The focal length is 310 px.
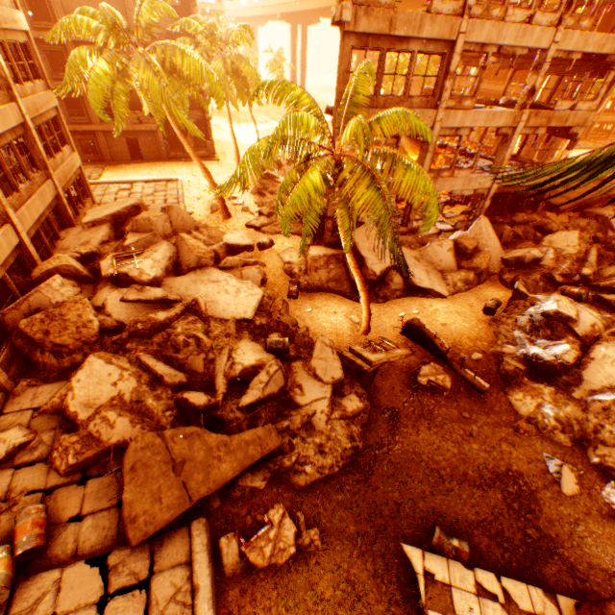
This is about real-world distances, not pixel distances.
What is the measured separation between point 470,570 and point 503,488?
253 cm

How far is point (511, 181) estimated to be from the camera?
299 centimetres

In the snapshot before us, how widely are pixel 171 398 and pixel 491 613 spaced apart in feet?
29.9

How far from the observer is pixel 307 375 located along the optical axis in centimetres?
1055

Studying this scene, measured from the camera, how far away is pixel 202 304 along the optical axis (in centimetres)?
1155

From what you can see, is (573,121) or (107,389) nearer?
(107,389)

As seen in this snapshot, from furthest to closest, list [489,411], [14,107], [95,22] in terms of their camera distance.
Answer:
[95,22]
[14,107]
[489,411]

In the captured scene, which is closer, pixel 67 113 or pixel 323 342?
pixel 323 342

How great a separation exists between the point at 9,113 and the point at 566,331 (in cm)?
2323

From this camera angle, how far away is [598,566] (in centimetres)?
732

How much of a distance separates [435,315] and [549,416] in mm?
5240

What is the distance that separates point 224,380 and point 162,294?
481 centimetres

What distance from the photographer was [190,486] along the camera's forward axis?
716 cm

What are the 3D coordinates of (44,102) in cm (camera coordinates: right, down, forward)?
(-1291, -1008, 1510)

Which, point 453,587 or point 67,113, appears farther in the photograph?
point 67,113

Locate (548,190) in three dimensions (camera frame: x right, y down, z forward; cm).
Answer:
(222, -108, 284)

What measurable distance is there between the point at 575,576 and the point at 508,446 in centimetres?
304

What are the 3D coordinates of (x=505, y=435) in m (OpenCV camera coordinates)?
(6.32, 4.08, 9.79)

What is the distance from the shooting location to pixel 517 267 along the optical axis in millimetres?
16500

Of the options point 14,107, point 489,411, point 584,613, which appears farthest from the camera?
point 14,107

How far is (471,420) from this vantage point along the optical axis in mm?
10227

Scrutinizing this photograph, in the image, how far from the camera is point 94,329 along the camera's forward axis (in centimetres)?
1015

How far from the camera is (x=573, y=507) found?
823cm
